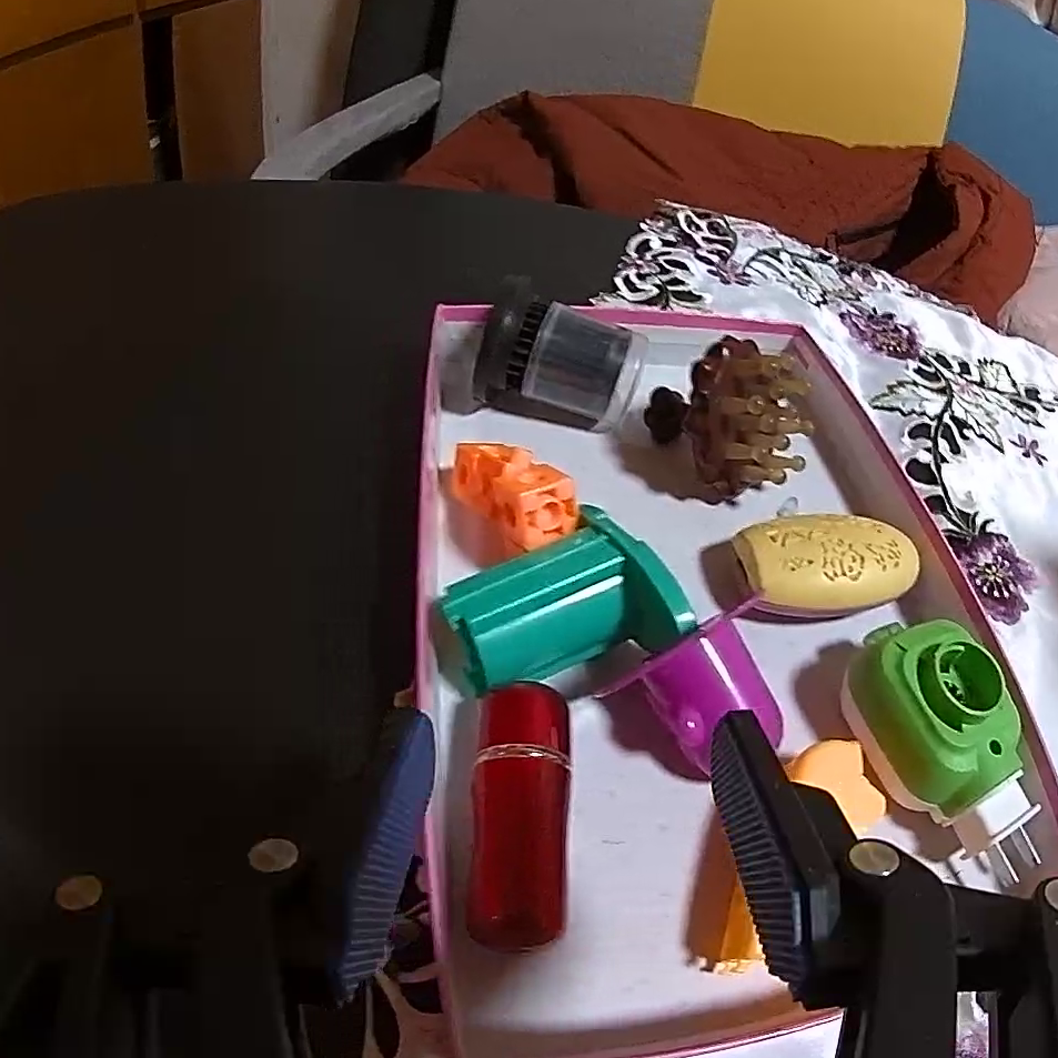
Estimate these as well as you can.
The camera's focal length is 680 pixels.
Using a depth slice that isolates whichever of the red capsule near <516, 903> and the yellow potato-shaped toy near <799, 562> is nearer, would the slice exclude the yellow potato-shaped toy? yes
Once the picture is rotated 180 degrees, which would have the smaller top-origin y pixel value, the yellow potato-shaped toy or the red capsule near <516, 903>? the red capsule
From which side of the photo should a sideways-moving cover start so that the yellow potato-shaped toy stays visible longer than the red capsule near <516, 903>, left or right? left
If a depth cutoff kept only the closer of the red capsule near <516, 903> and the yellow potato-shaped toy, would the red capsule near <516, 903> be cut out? no
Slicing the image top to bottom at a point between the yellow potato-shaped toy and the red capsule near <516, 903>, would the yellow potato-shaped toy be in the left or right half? right
